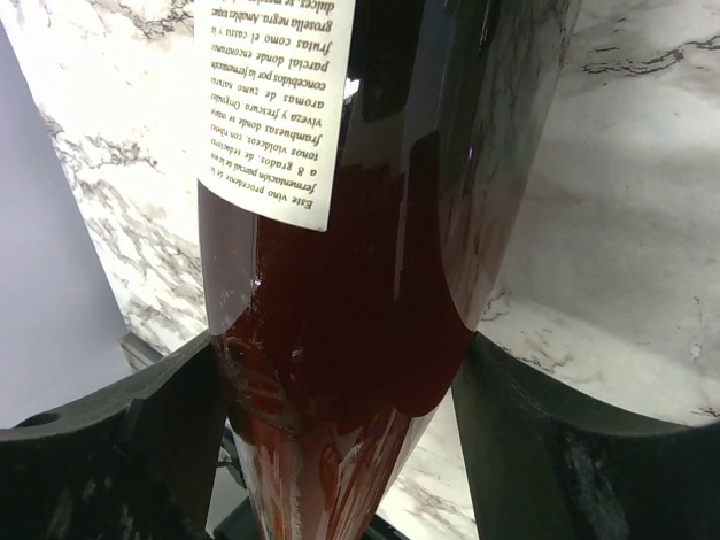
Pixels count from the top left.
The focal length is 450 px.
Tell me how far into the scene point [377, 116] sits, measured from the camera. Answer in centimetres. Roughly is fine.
about 7 cm
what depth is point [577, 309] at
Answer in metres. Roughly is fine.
about 0.15 m
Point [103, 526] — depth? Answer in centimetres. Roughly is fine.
about 7 cm
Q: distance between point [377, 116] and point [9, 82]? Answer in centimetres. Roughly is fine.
about 46 cm
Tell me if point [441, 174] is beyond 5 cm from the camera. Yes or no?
yes
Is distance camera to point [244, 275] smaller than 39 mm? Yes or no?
no
